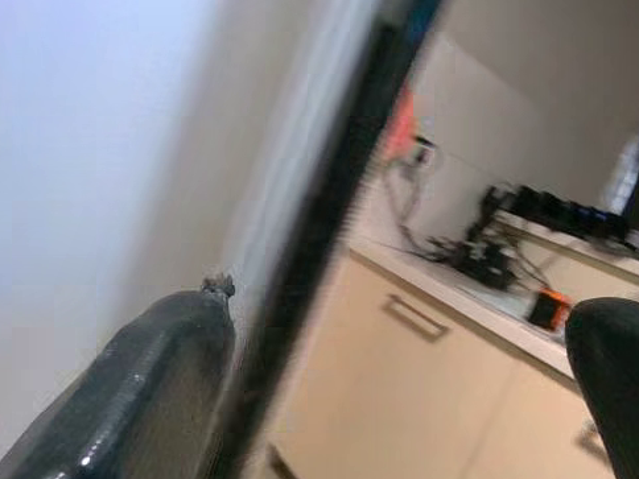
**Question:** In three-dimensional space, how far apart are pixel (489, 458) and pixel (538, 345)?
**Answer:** About 20.6 cm.

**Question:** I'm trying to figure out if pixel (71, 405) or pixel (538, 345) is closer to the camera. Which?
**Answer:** Pixel (71, 405).

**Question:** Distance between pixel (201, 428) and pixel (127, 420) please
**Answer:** About 2.7 cm.

